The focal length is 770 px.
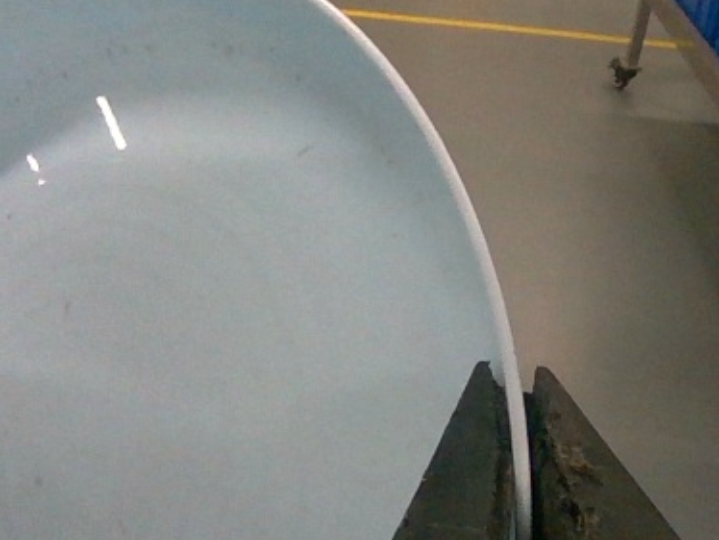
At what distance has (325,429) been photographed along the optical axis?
0.392 ft

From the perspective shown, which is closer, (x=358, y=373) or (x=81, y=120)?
(x=358, y=373)

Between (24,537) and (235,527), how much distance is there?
0.142 ft

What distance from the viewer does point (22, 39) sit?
149 millimetres

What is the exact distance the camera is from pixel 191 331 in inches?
5.39

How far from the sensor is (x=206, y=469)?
12.9cm

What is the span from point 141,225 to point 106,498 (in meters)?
0.048

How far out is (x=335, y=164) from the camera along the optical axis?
4.96 inches

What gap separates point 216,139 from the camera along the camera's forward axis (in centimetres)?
14.2

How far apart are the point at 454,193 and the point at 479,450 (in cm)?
3.3

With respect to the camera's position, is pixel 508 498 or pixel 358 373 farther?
pixel 358 373

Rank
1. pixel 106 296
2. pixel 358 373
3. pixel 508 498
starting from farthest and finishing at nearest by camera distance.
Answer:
pixel 106 296 > pixel 358 373 > pixel 508 498

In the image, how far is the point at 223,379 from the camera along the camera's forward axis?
5.19 inches

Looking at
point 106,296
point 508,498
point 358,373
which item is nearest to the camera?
point 508,498

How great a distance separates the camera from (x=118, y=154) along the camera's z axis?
152mm

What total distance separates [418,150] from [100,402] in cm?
7.7

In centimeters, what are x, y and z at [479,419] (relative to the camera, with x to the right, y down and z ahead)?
(1.3, 1.6, 8.4)

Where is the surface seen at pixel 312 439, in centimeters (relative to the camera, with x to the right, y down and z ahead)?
(-0.7, 2.6, 12.0)

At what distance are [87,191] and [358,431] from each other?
0.076 m

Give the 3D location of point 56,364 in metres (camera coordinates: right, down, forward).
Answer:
(-0.055, 0.017, 0.149)

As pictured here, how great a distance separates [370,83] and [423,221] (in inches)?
0.86

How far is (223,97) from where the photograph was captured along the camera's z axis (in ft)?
0.463

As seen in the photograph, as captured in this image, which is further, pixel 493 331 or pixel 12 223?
pixel 12 223
